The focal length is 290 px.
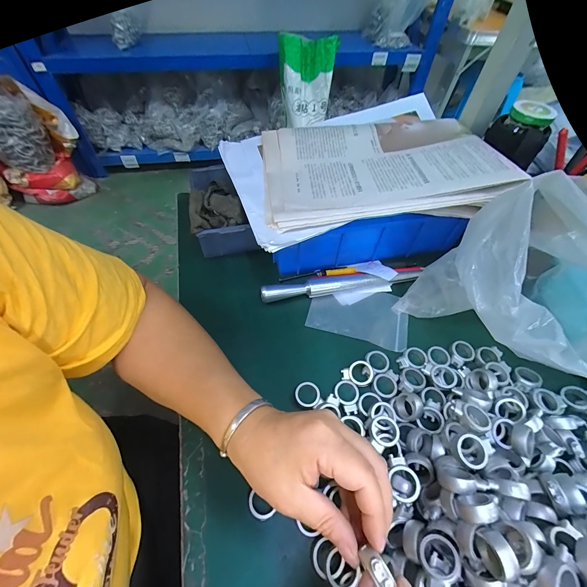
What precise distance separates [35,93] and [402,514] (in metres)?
2.71

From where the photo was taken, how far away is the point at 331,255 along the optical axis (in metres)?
0.39

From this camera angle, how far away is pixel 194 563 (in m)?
0.23

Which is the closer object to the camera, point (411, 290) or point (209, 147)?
point (411, 290)

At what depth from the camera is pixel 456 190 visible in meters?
0.30

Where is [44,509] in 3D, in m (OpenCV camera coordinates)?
(-0.143, 0.124, 0.164)

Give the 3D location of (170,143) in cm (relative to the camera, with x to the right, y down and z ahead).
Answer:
(-103.8, -126.9, 241.0)

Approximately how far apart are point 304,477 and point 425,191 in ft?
0.98

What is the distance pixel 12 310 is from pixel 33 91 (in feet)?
8.47

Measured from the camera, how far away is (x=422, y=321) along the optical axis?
1.218 feet

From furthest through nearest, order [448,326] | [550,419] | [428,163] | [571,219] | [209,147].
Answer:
[209,147] → [448,326] → [428,163] → [550,419] → [571,219]

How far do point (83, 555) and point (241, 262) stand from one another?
0.32 meters

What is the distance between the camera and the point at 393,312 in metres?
0.37

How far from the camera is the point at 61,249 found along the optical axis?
0.20m

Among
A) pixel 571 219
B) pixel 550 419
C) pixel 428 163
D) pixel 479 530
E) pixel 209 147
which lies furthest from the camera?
pixel 209 147

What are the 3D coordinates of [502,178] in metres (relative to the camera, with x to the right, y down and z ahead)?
(0.221, -0.121, 0.300)

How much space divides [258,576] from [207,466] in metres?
0.09

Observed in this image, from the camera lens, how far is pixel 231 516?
243mm

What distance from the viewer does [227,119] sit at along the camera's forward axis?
6.671ft

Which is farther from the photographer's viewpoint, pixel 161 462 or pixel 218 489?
pixel 161 462

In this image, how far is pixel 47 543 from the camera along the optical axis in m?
0.17

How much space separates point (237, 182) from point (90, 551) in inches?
14.43

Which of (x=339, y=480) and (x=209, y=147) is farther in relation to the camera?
(x=209, y=147)
